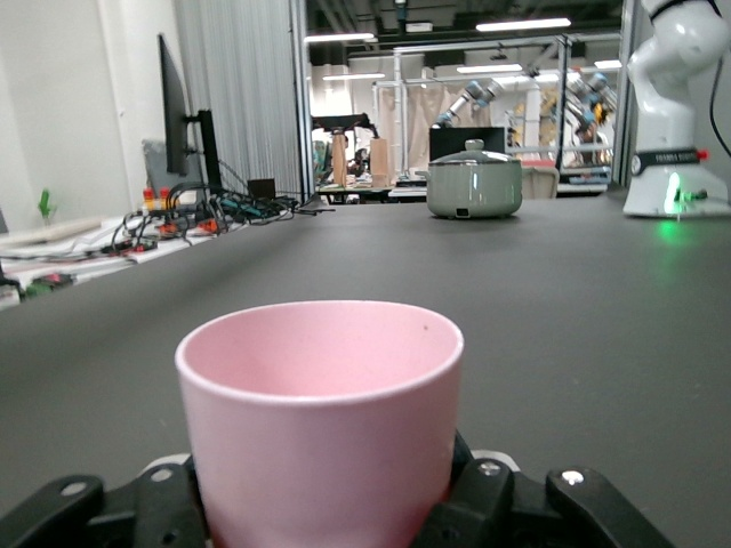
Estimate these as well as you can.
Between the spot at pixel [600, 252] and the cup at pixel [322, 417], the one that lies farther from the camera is the spot at pixel [600, 252].
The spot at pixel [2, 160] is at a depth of 2372 millimetres.
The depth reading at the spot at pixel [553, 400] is 241 millimetres.
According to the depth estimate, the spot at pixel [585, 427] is 215 millimetres from the camera.
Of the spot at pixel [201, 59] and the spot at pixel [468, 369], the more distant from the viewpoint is the spot at pixel [201, 59].
